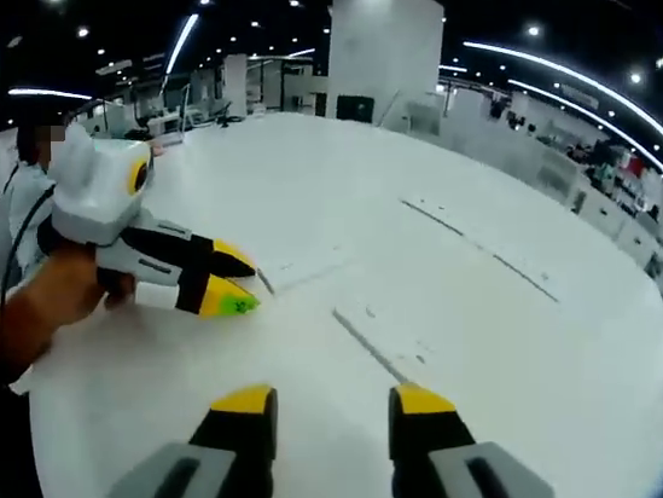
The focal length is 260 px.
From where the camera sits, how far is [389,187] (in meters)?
0.452

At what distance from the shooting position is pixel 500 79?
11.954 feet

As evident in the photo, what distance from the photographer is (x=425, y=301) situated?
22.6 centimetres

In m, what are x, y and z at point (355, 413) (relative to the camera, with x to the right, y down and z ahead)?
(0.016, 0.106, 0.139)

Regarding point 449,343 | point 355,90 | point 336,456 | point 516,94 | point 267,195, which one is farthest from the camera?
point 516,94

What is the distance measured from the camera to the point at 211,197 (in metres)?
0.391

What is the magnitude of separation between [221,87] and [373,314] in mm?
6136

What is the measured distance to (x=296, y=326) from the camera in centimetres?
19.6

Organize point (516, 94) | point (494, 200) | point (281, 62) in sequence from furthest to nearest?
point (281, 62), point (516, 94), point (494, 200)

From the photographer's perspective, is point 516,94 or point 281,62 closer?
point 516,94

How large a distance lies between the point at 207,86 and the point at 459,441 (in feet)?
21.050

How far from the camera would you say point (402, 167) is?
1.896 feet

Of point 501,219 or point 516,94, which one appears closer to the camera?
point 501,219

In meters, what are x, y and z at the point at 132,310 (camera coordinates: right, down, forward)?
(-0.195, 0.056, 0.189)

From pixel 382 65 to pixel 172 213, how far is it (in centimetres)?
268.5

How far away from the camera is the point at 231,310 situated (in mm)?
181

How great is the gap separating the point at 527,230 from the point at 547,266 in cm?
11.7

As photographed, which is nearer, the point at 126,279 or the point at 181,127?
the point at 126,279

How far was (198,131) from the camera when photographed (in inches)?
42.27

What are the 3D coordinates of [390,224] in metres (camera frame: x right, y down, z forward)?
(0.080, -0.034, 0.340)

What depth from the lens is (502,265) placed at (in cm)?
28.2

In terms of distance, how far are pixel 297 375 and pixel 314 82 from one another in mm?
5633

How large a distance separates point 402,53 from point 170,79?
4.950 m
